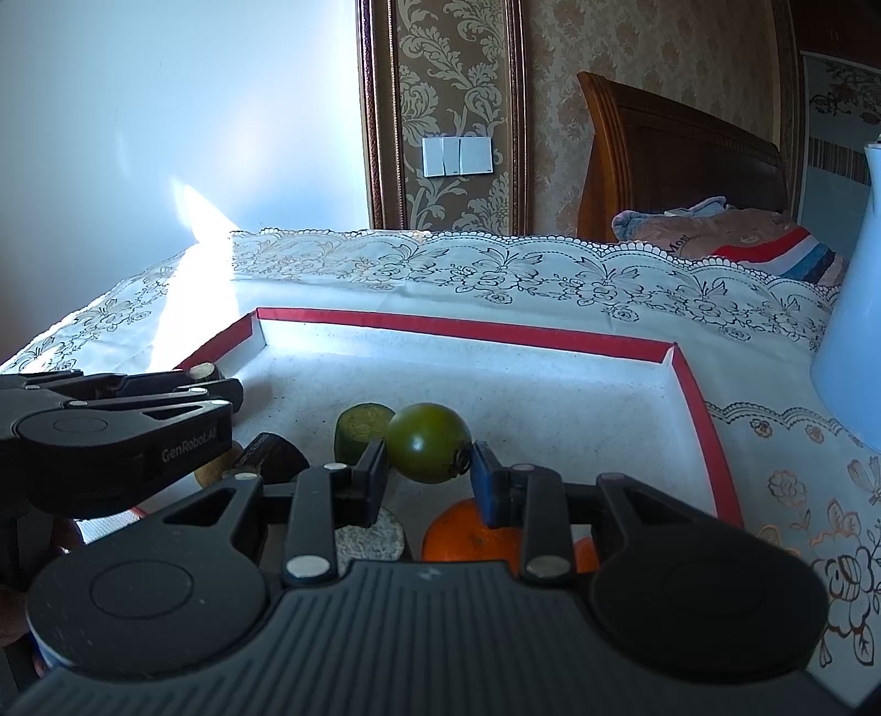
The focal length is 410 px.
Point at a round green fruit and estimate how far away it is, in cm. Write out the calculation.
Pixel: (427, 438)
Edges: (428, 403), (428, 483)
Apparent span = 483 - 403 = 80 px
Actual span ~ 2.8 cm
Distance from the camera = focal length * actual span / apparent span = 410 * 2.8 / 80 = 14.3 cm
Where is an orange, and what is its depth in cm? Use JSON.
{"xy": [457, 535], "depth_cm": 13.3}
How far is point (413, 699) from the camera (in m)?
0.03
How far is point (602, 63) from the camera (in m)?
0.93
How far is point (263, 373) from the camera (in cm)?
28.6
